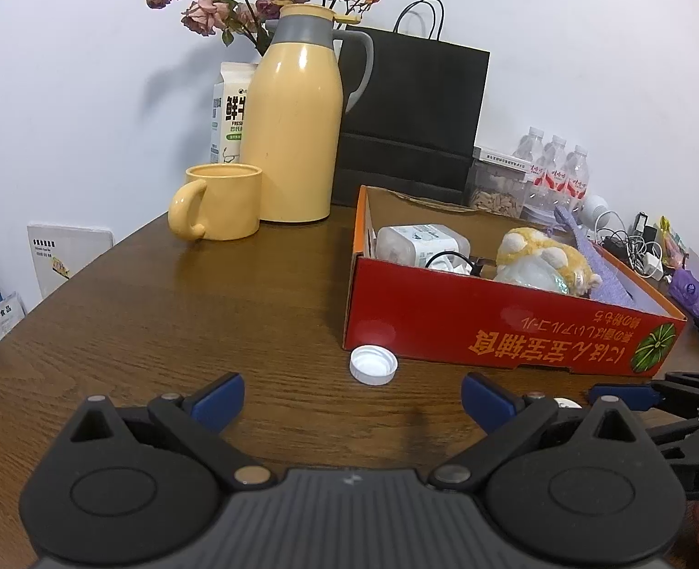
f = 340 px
How far away does the yellow thermos at (294, 123) sit from the point where this was shot? 395 millimeters
Does the white bottle cap at (373, 365) lie beyond 100 millimeters of the camera? Write 1 for yes and 0 for no. 1
Need depth of the box at (493, 338) from the camera. 217 millimeters
Pick the farther one: the yellow mug at (223, 203) or the black paper bag at (410, 118). The black paper bag
Estimate the real-world distance between the yellow mug at (223, 203) and the white bottle cap at (373, 365). 256 millimeters
Which is closer to where the photo was taken from, the milk carton at (230, 118) or the surface at (551, 273)? The surface at (551, 273)
How far is the surface at (380, 384) from me, looking through this camera? 204 millimeters
